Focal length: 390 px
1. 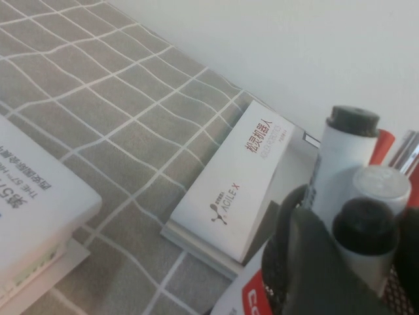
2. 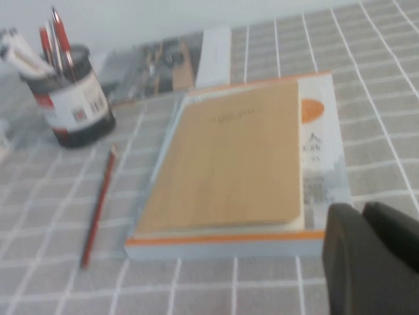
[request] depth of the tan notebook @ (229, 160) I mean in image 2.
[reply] 369 mm
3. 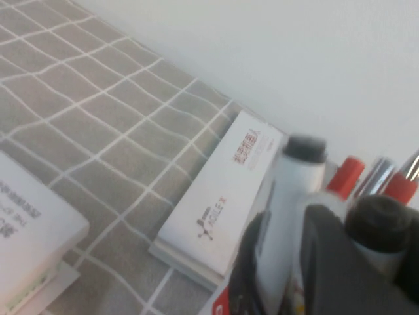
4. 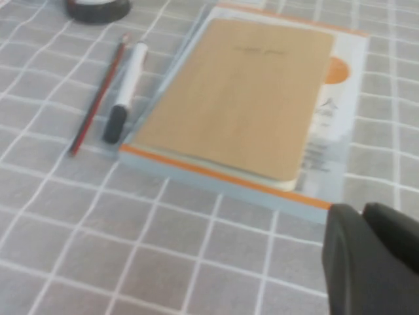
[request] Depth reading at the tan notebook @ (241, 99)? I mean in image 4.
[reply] 364 mm
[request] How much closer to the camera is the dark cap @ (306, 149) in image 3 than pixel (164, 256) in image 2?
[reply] 197 mm
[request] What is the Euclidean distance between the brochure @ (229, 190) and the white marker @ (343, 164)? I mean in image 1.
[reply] 182 mm
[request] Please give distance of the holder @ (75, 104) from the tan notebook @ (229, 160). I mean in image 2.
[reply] 232 mm
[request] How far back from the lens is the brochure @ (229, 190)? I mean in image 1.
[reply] 301 mm
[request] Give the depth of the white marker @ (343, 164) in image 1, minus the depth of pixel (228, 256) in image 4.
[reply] -169 mm
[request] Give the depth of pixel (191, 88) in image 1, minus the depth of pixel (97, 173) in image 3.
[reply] 115 mm
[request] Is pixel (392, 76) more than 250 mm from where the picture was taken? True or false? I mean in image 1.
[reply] true
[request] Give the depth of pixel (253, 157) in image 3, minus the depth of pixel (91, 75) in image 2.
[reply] -117 mm
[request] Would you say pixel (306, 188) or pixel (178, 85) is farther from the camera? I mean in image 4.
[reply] pixel (178, 85)
